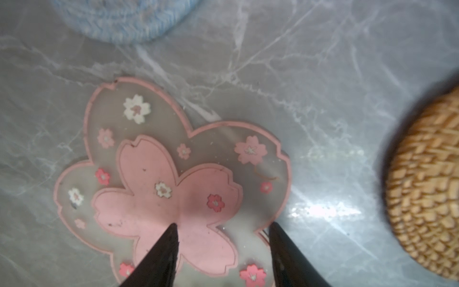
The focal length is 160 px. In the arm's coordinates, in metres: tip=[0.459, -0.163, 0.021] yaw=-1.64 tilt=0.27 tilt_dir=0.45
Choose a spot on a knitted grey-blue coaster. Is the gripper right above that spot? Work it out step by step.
Knitted grey-blue coaster: at (124, 19)
Going straight down, the gripper lands at: (223, 227)
Error right in the image ~ -0.043 m
Error up in the image ~ 0.104 m
Image right, in the arm's axes = (cos(yaw), sin(yaw)) = (cos(-1.64), sin(-1.64)) = (-0.069, -0.998)
Image up, in the arm's axes = (-sin(yaw), cos(yaw)) = (0.998, -0.069)
Move = error right * image right + error up * image up = -0.043 * (-0.069, -0.998) + 0.104 * (0.998, -0.069) = (0.107, 0.036) m
Target = tip + move = (0.459, -0.163) + (0.107, 0.036) = (0.566, -0.127) m
Distance to move = sqrt(0.107**2 + 0.036**2) = 0.113 m
Lined up (within 0.02 m)? 0.113 >= 0.02, so no
